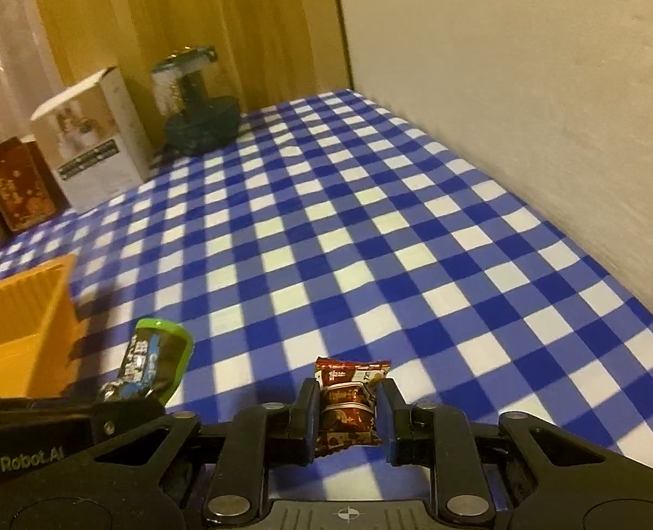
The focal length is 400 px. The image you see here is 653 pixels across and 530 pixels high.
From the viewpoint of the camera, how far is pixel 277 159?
21.20 inches

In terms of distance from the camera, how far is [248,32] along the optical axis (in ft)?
2.044

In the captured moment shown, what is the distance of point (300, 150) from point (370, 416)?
470 millimetres

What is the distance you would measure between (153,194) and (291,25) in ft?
1.266

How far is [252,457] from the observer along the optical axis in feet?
0.226

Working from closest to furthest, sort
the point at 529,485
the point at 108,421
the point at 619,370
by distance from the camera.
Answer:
the point at 529,485, the point at 108,421, the point at 619,370

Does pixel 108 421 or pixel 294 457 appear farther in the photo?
pixel 108 421

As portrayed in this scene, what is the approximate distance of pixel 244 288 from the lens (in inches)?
13.78

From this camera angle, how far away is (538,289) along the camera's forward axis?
0.282 m

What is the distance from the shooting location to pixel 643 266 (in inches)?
9.40

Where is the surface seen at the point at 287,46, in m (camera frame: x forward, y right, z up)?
(0.659, -0.074, 0.397)

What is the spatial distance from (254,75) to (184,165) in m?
0.222

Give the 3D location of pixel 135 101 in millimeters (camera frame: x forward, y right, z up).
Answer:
(624, -341, 294)

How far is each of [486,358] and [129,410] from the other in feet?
0.699

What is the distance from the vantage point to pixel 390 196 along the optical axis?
41.6 cm

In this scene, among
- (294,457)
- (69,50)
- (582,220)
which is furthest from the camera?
(69,50)

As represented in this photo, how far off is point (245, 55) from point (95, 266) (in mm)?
448

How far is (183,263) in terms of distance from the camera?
1.316ft

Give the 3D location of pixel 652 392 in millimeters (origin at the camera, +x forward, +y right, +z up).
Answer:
(192, 212, -80)

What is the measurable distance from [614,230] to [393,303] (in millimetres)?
190

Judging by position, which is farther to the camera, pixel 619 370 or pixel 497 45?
pixel 497 45

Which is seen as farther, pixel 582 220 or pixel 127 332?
pixel 127 332

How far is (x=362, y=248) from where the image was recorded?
1.180 feet
